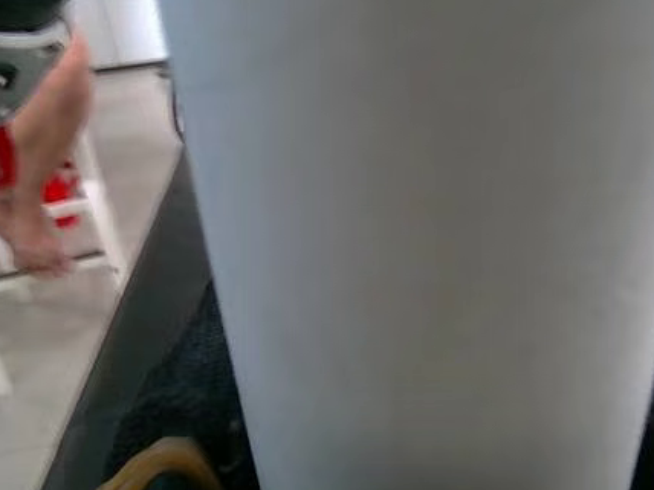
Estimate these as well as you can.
what is distance of the leg @ <448, 209> to the camera
A: 4.8 centimetres
B: 7.8 centimetres
C: 2.9 centimetres
=> A
Where along the depth axis is the spot at <463, 234>, counting from the camera?
A: 0.6 centimetres
B: 1.2 centimetres
C: 4.8 centimetres
D: 2.4 centimetres
=> C
depth from camera for the spot at <223, 93>
A: 2.4 centimetres
B: 1.2 centimetres
C: 5.1 centimetres
=> C
